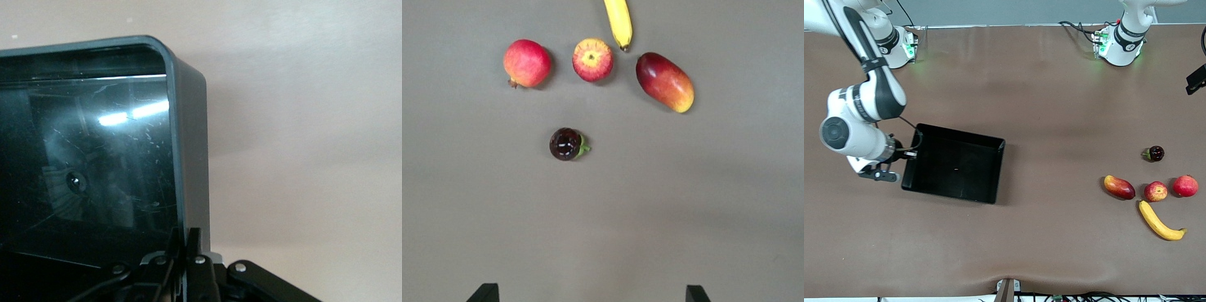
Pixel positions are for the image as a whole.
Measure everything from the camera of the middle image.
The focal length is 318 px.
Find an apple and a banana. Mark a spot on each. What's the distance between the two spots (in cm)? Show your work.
Apple: at (593, 59), depth ~ 52.6 cm
Banana: at (615, 10), depth ~ 53.0 cm
Gap in the image plane ~ 9.3 cm
Depth gap = 53.0 - 52.6 = 0.4 cm
Distance = sqrt(gap in the image plane**2 + depth gap**2) = sqrt(9.3**2 + 0.4**2) = 9.3 cm
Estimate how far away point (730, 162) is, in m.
0.615
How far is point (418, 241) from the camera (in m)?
0.703
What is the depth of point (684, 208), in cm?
64.3
